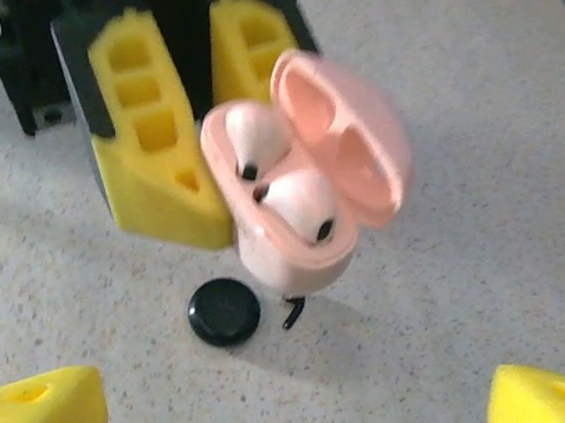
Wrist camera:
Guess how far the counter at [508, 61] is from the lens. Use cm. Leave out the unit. 61.2
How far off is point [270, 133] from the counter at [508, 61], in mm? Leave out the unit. 577
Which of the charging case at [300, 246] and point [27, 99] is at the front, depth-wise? charging case at [300, 246]
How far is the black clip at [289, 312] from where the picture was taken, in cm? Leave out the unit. 39.6
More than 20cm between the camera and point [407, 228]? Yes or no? yes
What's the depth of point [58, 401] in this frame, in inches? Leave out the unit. 3.1
